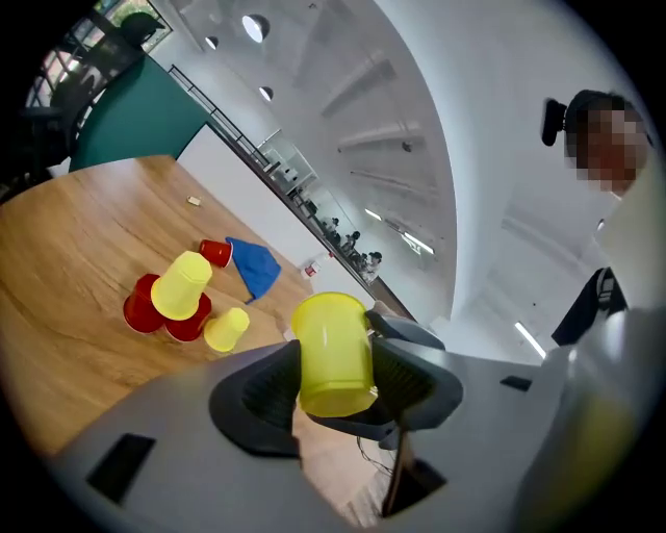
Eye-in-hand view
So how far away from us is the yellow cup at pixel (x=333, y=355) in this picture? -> 3.3 inches.
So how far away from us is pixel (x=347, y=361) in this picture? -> 3.2 inches.
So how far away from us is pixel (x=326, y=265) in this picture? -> 40.0 inches.
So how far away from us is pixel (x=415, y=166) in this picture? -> 109.9 inches.
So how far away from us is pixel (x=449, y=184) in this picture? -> 42.3 inches.
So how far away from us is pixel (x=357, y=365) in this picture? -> 3.2 inches.
